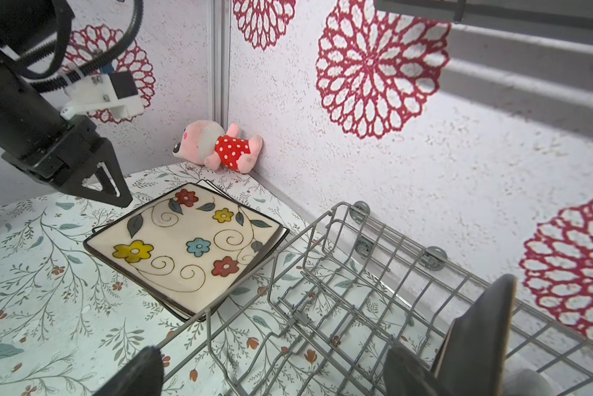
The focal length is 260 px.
What lateral offset do the fingertips have to make up to be aligned with the upright dark brown plate located at (x=476, y=334)? Round it. Say it as you would aloud.
right by eleven centimetres

From the fingertips, how far forward (along the gripper axis) is the upright dark brown plate located at (x=476, y=334)? Round it. Say it as you would aloud.
four centimetres

Tell me the distance from the viewpoint to the dish rack located at (x=348, y=289). Round it. Say it as you would aloud.
forty centimetres

Q: lateral offset of the dish rack located at (x=348, y=289) from the end effector's fingertips. Round it. Say it as you would aloud.
right by twelve centimetres

